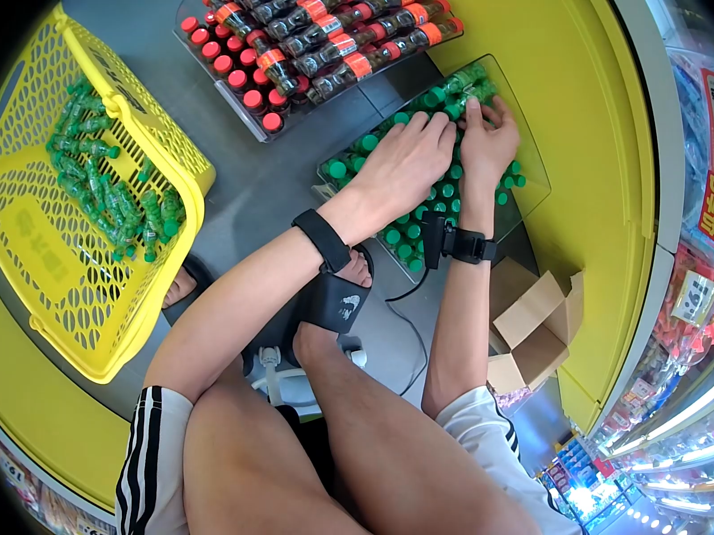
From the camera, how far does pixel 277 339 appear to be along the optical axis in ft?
1.78

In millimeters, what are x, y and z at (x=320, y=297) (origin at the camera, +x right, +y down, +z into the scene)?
(-63, 50, 464)

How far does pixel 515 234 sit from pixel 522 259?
7.6 cm

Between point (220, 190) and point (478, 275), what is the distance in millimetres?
405

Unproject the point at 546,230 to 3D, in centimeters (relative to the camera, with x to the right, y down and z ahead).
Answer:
(39.1, -8.1, 46.7)

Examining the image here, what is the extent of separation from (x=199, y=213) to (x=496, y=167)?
0.29 meters

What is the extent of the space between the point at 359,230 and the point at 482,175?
0.491 feet

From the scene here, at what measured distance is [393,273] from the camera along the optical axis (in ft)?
1.77

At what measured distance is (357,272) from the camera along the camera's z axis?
1.559 ft

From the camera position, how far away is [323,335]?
1.390 ft

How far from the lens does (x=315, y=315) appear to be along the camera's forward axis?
1.509 ft

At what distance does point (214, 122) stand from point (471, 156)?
0.37 meters

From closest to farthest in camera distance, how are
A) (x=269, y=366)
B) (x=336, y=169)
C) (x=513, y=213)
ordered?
(x=336, y=169)
(x=513, y=213)
(x=269, y=366)

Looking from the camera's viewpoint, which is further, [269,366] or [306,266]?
[269,366]

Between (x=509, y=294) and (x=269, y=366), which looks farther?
(x=509, y=294)

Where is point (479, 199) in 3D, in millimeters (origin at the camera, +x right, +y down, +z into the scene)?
(132, -76, 272)

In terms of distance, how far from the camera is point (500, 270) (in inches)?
23.30

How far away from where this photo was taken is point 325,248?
0.795 feet

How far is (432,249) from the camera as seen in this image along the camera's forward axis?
332 millimetres

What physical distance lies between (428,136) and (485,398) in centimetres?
31.2

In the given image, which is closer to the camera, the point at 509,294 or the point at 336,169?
the point at 336,169

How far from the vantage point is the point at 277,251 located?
0.23 metres

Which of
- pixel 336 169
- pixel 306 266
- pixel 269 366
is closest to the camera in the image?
pixel 306 266
